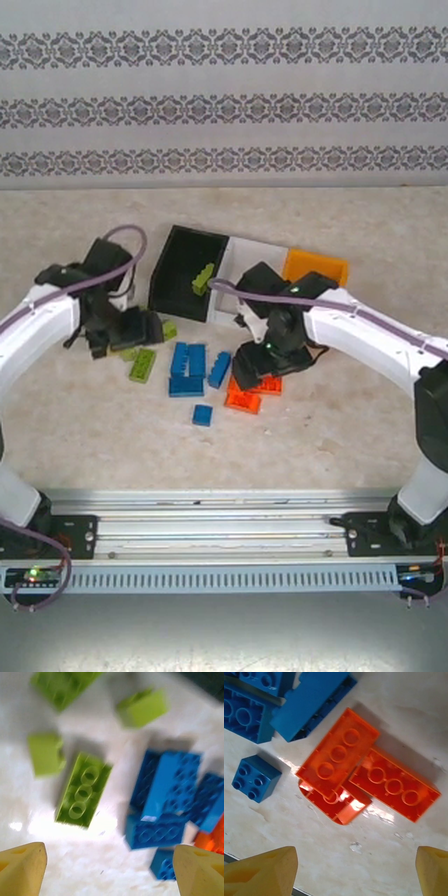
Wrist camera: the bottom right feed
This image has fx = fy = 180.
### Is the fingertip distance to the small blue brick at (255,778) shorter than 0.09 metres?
nope

